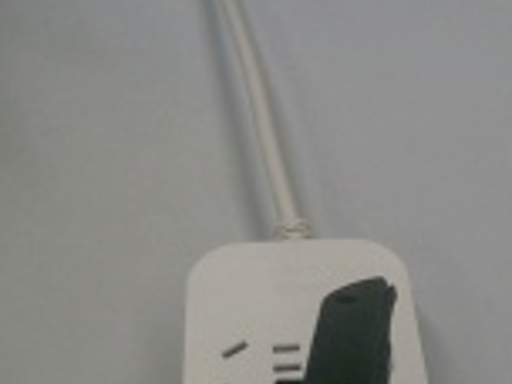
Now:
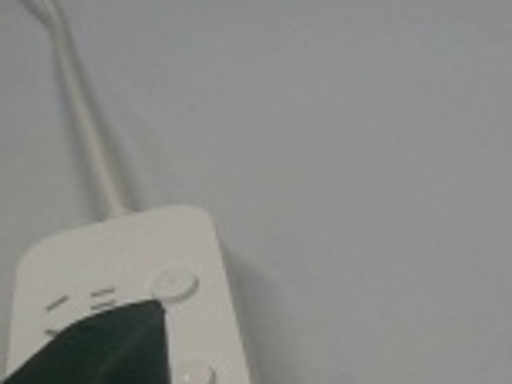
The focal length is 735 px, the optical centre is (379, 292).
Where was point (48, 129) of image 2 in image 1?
[190, 45]
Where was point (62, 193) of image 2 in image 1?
[206, 143]
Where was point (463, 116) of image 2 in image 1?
out of view
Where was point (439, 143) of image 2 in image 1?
out of view
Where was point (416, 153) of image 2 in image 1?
out of view
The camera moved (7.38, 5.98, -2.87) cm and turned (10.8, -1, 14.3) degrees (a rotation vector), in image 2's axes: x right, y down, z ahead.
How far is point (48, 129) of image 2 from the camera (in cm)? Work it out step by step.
In image 1: (190, 45)
Lens distortion: small
Without the rotation = (190, 45) rotated by (-10.8, 1, -14.3) degrees = (174, 241)
Parallax in x = 174 − 48 = 126 px
Pixels from centre = 174 − 379 = -205 px
Depth = (focal length × move right − pixels from centre × move ahead) / parallax = (735 × 7.38 − (-205) × (-2.87)) / 126 = (5424.3 − 588.35) / 126 = 4835.95 / 126 = 38.4 cm
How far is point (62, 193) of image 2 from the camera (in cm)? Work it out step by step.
In image 1: (206, 143)
Lens distortion: small
Without the rotation = (206, 143) rotated by (-10.8, 1, -14.3) degrees = (208, 327)
Parallax in x = 208 − 62 = 146 px
Pixels from centre = 208 − 379 = -171 px
Depth = (focal length × move right − pixels from centre × move ahead) / parallax = (735 × 7.38 − (-171) × (-2.87)) / 146 = (5424.3 − 490.77) / 146 = 4933.53 / 146 = 33.8 cm
